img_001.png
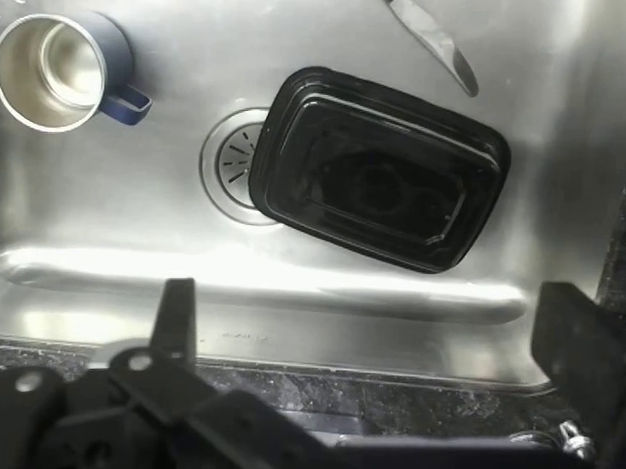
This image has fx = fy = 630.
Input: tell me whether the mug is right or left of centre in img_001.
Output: left
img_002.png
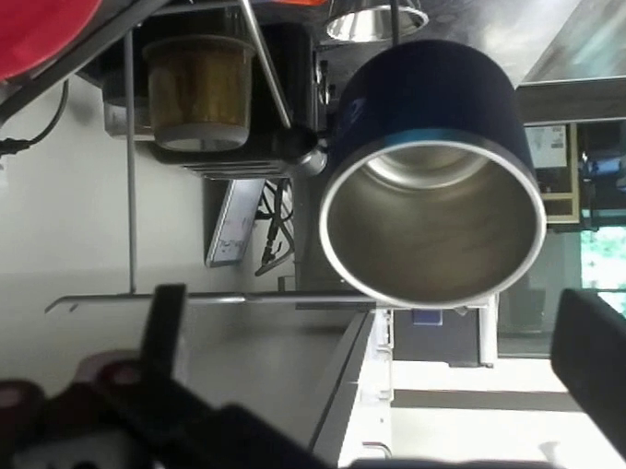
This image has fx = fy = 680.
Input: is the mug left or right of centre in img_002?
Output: right
